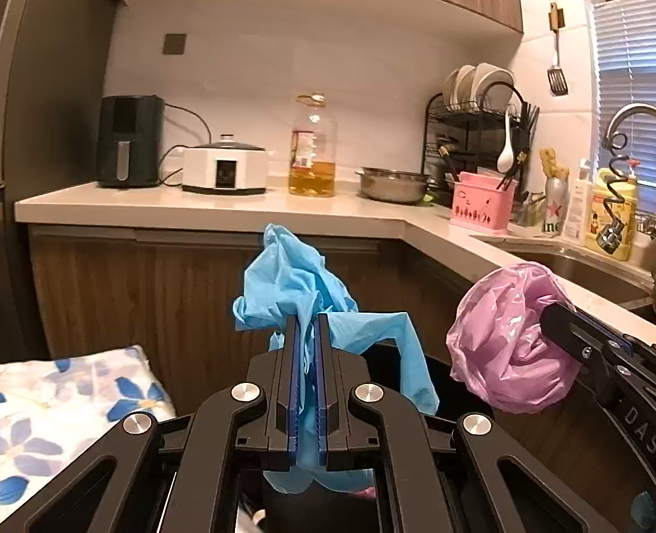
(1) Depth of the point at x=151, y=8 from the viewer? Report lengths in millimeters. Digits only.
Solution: 941
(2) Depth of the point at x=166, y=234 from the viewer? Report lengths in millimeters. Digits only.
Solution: 723
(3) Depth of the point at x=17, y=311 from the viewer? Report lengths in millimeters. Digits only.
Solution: 611
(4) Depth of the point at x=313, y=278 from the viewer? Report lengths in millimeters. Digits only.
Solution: 163
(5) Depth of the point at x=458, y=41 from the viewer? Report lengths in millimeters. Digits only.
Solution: 1218
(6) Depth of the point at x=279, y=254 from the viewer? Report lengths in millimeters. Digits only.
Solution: 178
